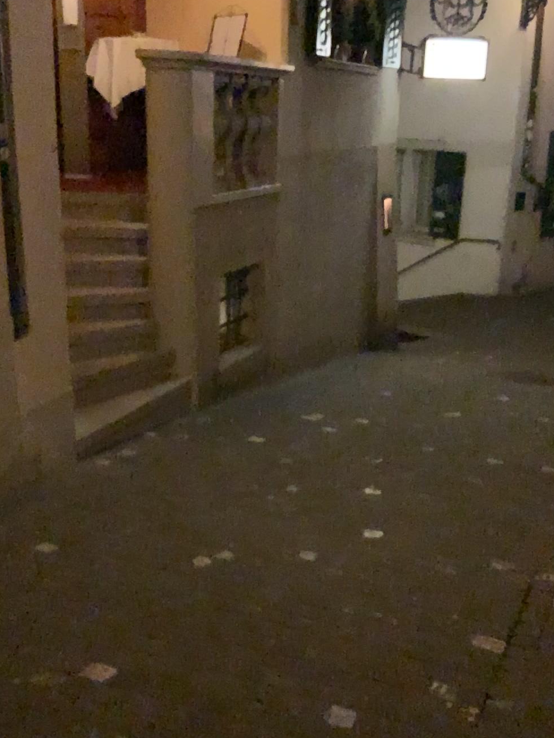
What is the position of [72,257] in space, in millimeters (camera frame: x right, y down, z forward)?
(-1057, -578, 4755)

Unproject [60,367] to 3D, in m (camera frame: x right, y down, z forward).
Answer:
(-1.10, -0.01, 4.64)

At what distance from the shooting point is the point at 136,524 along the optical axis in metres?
3.98

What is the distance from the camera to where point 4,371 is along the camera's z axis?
13.7ft

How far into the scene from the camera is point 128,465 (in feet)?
15.8

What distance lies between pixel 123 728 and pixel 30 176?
105 inches

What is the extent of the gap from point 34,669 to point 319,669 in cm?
89

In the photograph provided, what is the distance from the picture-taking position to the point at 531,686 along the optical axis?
2.87 m

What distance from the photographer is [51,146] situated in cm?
435

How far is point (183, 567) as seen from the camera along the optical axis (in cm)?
359

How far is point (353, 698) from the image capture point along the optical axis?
2.71 meters

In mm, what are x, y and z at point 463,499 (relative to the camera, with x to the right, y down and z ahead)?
(1001, 698, 4798)

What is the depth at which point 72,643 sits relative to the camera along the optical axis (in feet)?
9.41

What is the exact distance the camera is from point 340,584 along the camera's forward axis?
3.59 meters
